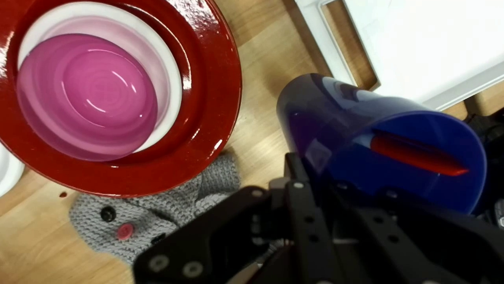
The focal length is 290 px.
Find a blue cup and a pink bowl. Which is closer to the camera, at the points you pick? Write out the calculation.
Blue cup: at (346, 114), depth ≈ 15.6 cm
Pink bowl: at (87, 95), depth ≈ 30.1 cm
Compare the depths: 15.6 < 30.1
Closer to the camera: blue cup
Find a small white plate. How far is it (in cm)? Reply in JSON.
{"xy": [175, 88], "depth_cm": 29.6}
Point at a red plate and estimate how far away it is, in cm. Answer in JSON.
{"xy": [216, 98], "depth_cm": 30.5}
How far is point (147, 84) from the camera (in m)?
0.29
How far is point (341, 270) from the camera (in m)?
0.07
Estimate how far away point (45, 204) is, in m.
0.35
